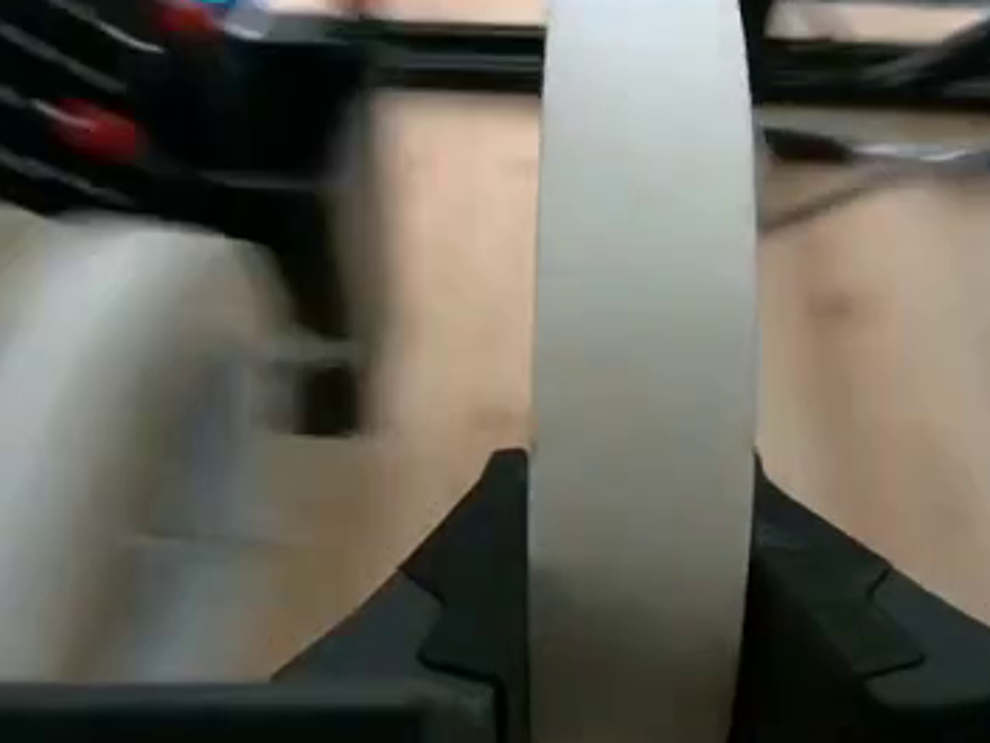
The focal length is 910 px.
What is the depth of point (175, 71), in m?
0.310
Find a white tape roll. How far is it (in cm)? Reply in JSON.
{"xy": [646, 183], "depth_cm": 8.4}
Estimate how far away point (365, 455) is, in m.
0.458
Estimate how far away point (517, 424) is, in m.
0.475
